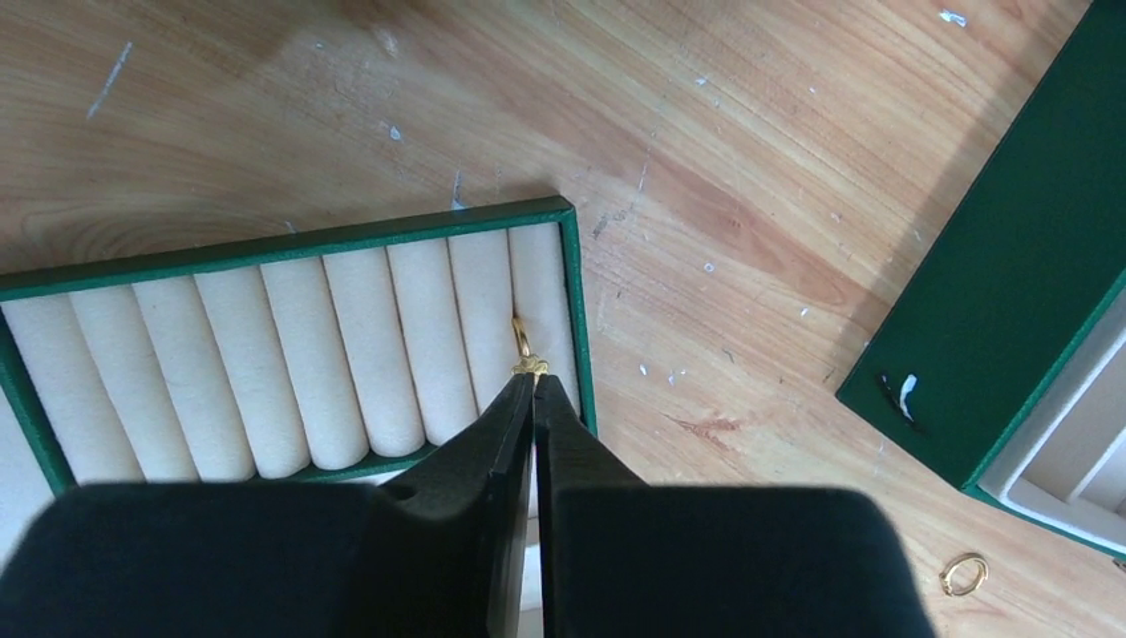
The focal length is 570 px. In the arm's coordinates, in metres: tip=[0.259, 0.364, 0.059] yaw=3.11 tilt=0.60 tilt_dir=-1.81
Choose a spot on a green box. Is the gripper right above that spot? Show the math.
Green box: pixel (537, 212)
Where the gripper would land: (529, 367)
Gap right in the picture ~ 0.003 m
Gap up in the picture ~ 0.044 m
Picture right, in the arm's axes = (cos(yaw), sin(yaw)) = (cos(3.11), sin(3.11)) = (-1.000, 0.032)
Picture up, in the arm's axes = (-sin(yaw), cos(yaw)) = (-0.032, -1.000)
Move = gap right * picture right + gap up * picture up = 0.003 * (-1.000, 0.032) + 0.044 * (-0.032, -1.000) = (-0.004, -0.044) m
New position = tip + move = (0.259, 0.364) + (-0.004, -0.044) = (0.255, 0.320) m
Length of the move = sqrt((-0.004)**2 + (-0.044)**2) = 0.044 m
Lined up (within 0.02 m)? 0.044 >= 0.02, so no
